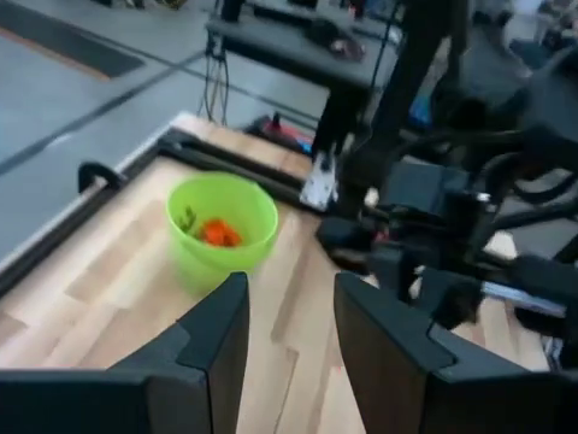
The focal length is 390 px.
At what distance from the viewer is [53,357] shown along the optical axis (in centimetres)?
41.2

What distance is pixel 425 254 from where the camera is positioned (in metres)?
0.290

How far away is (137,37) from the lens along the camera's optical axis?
130.31 inches

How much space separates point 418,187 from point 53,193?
1877 millimetres

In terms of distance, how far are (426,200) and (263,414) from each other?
1.035 ft

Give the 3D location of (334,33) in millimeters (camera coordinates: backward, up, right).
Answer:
(-1029, 478, 116)

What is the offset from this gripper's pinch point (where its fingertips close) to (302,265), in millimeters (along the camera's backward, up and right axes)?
(-516, -58, 20)

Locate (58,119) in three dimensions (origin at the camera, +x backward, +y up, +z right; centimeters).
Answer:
(-215.4, 56.3, -133.7)

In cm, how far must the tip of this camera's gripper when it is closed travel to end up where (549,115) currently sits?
22.4

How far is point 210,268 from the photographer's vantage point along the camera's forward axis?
0.470m

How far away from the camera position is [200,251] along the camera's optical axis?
0.447 metres

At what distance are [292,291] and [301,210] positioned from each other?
0.193m

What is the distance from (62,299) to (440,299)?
435 millimetres

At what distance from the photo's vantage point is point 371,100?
920 millimetres

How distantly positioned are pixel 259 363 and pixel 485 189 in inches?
12.86

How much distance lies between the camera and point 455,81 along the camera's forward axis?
34.3cm

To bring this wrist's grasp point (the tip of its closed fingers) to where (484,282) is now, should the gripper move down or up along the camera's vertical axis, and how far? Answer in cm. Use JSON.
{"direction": "down", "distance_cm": 2.3}

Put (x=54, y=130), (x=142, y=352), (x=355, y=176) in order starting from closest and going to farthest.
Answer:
(x=142, y=352), (x=355, y=176), (x=54, y=130)

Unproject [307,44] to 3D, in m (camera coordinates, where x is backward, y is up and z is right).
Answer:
(-1.005, 0.442, 0.046)

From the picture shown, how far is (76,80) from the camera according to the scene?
2527 mm

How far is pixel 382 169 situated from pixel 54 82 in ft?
8.526

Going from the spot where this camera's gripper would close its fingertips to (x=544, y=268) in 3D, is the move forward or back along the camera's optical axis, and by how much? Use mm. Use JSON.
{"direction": "forward", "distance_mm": 144}

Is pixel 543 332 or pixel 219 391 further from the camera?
pixel 543 332

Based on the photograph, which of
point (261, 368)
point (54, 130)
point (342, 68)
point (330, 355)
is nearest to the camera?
point (261, 368)

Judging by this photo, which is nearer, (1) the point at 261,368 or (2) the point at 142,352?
(2) the point at 142,352

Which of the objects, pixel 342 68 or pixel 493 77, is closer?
pixel 493 77

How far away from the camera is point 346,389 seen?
19.19 inches
